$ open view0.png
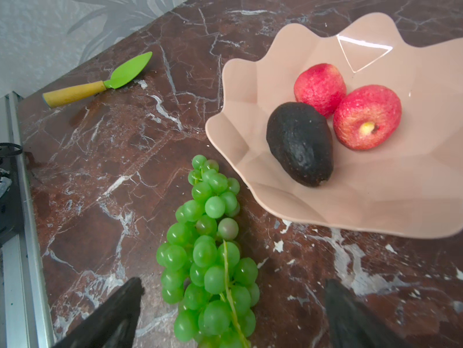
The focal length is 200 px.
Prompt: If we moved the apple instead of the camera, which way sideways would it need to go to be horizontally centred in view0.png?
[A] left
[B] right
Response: A

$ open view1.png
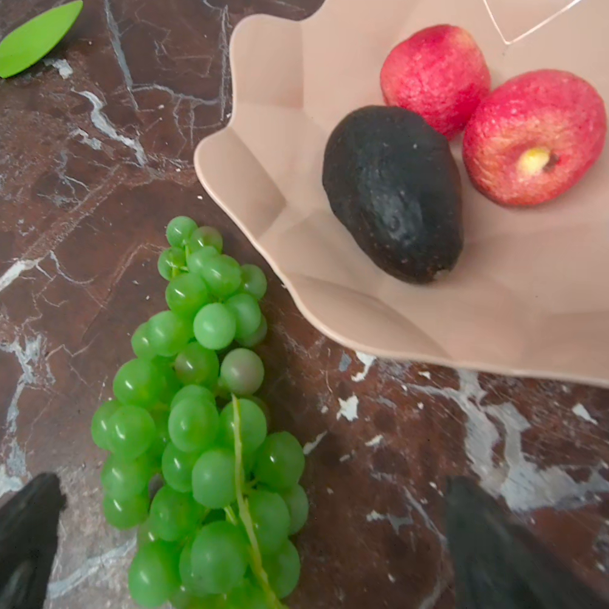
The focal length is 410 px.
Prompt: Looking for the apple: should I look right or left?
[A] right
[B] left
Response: A

